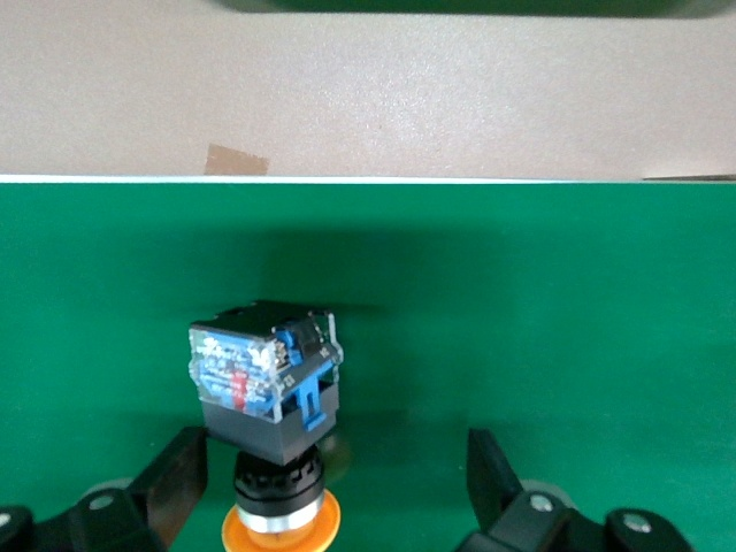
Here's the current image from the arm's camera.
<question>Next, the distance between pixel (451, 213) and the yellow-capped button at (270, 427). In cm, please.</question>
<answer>8.5</answer>
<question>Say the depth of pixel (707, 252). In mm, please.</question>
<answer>141</answer>
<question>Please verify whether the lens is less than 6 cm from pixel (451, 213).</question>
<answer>No.</answer>
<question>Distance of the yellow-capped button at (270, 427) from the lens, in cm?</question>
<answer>12.9</answer>
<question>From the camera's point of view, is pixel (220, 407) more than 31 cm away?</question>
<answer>No.</answer>
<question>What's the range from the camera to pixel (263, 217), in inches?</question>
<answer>5.7</answer>
